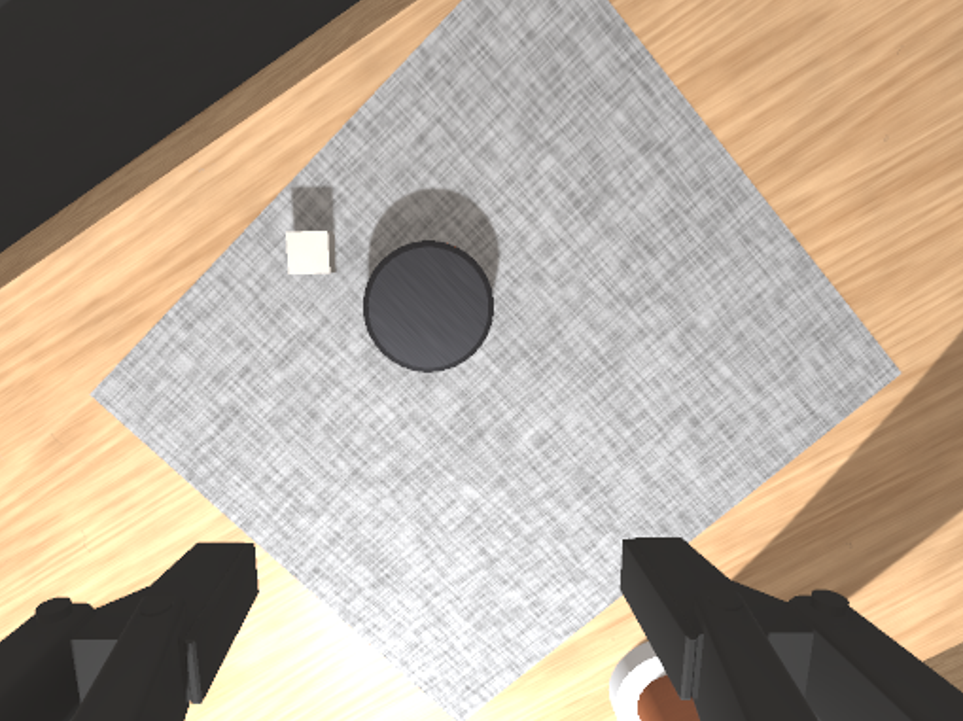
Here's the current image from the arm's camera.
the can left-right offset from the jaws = left by 0.4 centimeters
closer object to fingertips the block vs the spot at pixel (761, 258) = the block
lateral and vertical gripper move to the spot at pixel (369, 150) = left by 4.3 centimeters, then up by 12.4 centimeters
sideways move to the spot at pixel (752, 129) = right by 20.7 centimeters
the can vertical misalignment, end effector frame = up by 2.5 centimeters
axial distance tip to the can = 27.4 centimeters
